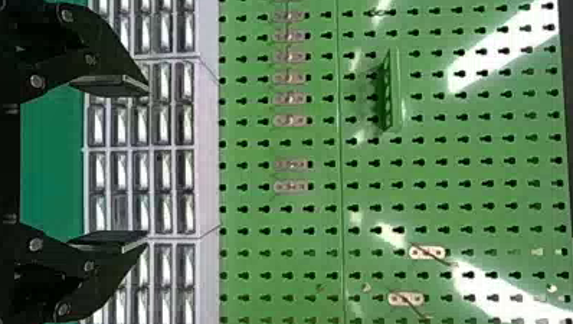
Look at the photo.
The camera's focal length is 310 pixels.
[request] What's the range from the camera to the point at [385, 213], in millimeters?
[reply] 697 mm.
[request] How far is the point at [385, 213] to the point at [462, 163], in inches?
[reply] 8.5 in.
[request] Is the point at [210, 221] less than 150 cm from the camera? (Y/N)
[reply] Y.
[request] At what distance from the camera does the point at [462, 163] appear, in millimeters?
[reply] 713 mm.
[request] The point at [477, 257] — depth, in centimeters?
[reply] 68.4 cm.
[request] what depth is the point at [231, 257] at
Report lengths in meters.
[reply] 0.704 m.
